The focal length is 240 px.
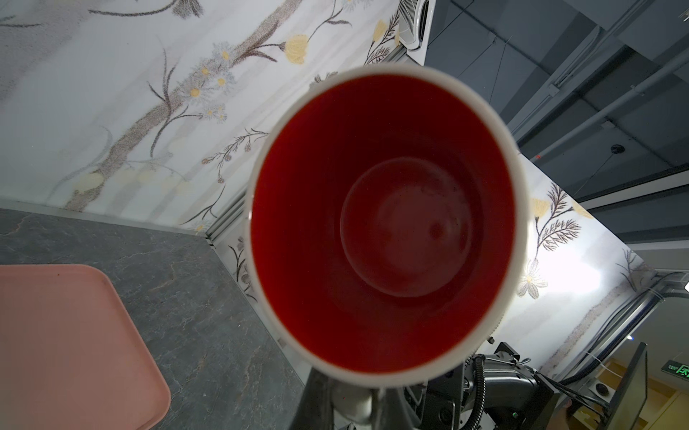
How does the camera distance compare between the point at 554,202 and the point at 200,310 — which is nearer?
the point at 200,310

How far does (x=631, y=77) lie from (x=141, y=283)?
3.422m

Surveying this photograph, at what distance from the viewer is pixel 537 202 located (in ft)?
2.450

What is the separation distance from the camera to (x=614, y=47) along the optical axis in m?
1.736

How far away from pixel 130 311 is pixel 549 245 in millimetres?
1021

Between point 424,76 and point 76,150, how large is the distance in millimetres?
641

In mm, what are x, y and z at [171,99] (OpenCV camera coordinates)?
(-373, -218, 492)

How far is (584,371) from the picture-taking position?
0.628 metres

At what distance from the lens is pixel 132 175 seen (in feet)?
1.762

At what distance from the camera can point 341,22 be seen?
2.149 feet

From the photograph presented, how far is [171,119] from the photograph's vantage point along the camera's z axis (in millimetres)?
519

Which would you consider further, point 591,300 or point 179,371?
point 591,300

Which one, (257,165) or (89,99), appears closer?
(257,165)

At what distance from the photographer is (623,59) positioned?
2006 millimetres

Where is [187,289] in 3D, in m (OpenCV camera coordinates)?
(-0.387, 0.170, 0.562)

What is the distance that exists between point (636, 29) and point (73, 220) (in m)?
2.834

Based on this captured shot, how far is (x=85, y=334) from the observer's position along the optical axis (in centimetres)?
34.0
